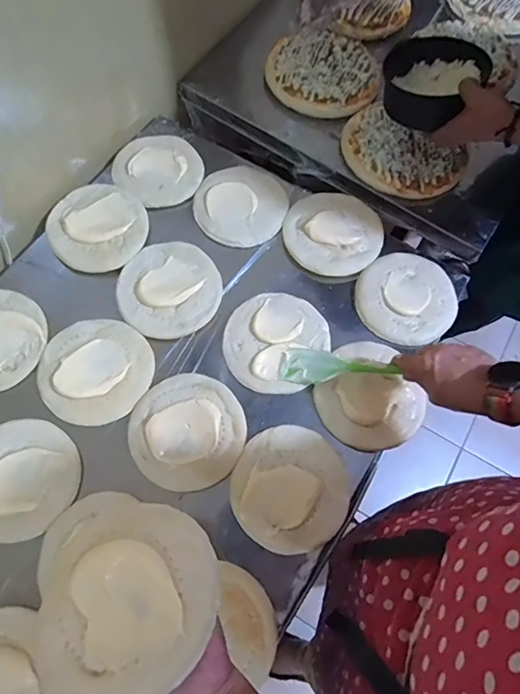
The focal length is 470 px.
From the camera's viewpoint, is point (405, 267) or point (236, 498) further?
point (405, 267)

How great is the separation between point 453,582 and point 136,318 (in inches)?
20.30

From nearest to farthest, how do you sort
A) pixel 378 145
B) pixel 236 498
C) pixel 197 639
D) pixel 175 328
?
pixel 197 639, pixel 236 498, pixel 175 328, pixel 378 145

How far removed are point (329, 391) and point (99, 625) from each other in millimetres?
378

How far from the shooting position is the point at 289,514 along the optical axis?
22.70 inches

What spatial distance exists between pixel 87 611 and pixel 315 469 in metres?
0.317

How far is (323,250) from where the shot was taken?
2.359 ft

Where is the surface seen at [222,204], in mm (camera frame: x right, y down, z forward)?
(-60, -226, 744)

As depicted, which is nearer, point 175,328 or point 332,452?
point 332,452

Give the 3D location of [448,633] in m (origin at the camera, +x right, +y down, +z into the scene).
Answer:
(0.112, 0.171, 0.283)

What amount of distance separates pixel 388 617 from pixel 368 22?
1.007 meters

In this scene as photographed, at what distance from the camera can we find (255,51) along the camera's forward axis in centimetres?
98.0

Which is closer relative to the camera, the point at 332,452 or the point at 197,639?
the point at 197,639

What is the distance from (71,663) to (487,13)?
3.935 feet

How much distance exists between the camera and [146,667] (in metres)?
0.342

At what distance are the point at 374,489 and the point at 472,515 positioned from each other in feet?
3.266

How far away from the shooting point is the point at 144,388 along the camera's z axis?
64.7 cm

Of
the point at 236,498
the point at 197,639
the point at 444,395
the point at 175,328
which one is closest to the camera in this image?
the point at 197,639

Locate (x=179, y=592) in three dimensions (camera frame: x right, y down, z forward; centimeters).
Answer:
(-6.3, 19.0, 36.7)

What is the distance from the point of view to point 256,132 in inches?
32.95

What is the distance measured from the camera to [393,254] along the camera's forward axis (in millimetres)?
723

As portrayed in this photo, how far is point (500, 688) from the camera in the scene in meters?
0.216

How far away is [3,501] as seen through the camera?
572 millimetres
